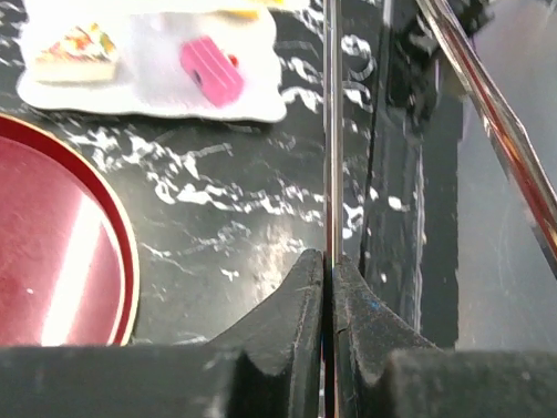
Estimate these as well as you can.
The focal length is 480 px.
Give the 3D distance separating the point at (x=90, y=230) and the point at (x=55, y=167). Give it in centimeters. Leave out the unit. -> 6.5
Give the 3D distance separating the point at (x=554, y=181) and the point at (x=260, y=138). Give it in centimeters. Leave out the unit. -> 42.7
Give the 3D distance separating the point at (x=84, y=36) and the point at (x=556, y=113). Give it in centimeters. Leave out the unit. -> 64.2
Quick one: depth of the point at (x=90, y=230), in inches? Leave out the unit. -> 17.2
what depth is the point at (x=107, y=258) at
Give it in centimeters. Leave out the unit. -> 43.4
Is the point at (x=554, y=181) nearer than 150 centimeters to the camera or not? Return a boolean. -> true
